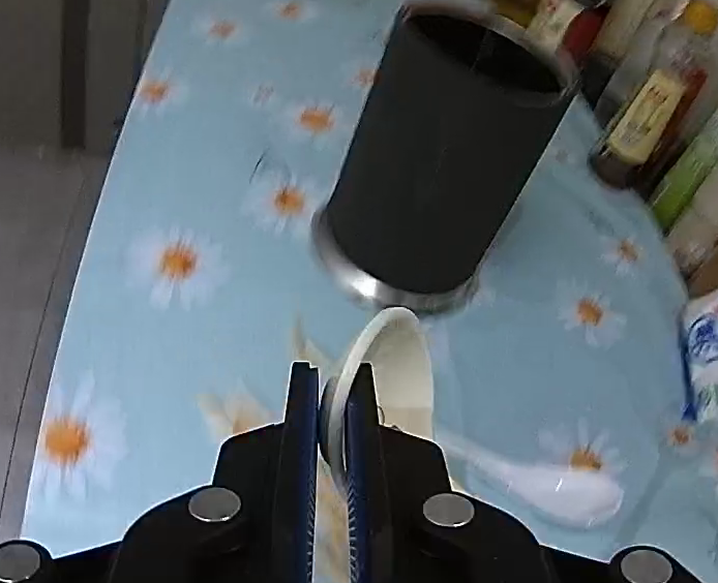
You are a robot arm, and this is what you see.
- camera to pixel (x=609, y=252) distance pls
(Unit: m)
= 0.510
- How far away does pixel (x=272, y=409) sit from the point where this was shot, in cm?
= 33.2
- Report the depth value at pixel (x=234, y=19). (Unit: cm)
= 59.0
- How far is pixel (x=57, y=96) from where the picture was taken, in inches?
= 56.9
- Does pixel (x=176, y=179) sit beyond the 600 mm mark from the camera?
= No.
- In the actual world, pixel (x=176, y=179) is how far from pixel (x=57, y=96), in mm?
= 1276
